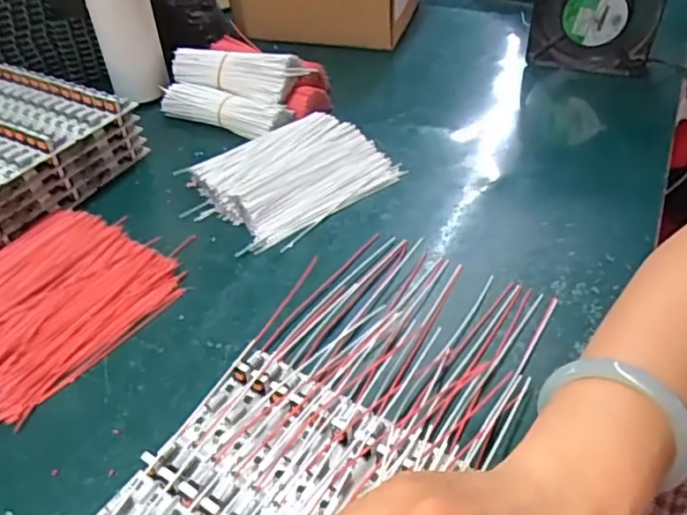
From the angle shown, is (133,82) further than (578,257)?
Yes

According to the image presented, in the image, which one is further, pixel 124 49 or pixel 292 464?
pixel 124 49

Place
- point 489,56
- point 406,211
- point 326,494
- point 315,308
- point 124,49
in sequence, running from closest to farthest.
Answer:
point 326,494 < point 315,308 < point 406,211 < point 124,49 < point 489,56

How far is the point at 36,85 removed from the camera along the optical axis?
533mm

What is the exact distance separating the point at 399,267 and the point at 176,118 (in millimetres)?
317

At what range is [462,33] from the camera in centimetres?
73.3

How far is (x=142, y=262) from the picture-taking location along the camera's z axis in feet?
1.42

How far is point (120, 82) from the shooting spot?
0.64 m

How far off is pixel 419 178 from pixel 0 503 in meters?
0.39

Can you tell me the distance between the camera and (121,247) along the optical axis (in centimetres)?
43.6

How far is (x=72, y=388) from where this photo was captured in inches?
14.04

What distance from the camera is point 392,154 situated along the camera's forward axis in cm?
54.1

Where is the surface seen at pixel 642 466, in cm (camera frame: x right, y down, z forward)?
(12.5, 8.8, 25.2)

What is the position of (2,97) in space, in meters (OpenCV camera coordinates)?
(-0.319, -0.150, 0.524)

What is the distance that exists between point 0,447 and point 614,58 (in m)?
0.66

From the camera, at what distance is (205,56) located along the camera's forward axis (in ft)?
1.97

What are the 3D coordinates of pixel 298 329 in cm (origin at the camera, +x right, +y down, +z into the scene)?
(-3.0, 4.8, 38.6)

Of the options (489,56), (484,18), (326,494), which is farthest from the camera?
(484,18)

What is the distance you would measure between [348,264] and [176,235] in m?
0.15

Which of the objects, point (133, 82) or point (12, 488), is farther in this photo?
point (133, 82)

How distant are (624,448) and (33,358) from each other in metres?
0.34

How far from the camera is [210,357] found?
37.7 centimetres

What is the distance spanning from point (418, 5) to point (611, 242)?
508 mm
